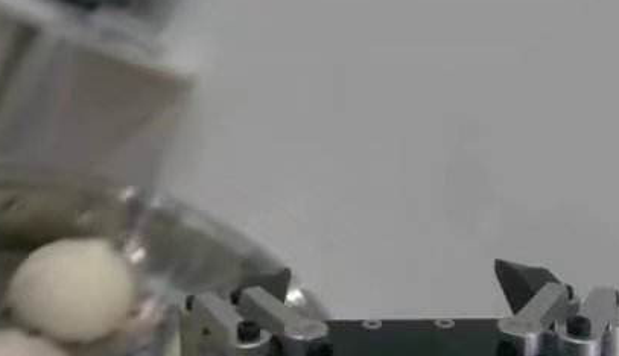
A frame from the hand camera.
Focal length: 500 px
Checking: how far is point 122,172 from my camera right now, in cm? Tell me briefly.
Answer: 105.8 cm or so.
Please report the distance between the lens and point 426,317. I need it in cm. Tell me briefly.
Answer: Estimated at 56.9 cm.
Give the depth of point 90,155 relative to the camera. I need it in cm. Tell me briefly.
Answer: About 115.8 cm from the camera.
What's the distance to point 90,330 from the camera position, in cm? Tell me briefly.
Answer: I'd say 34.7 cm.
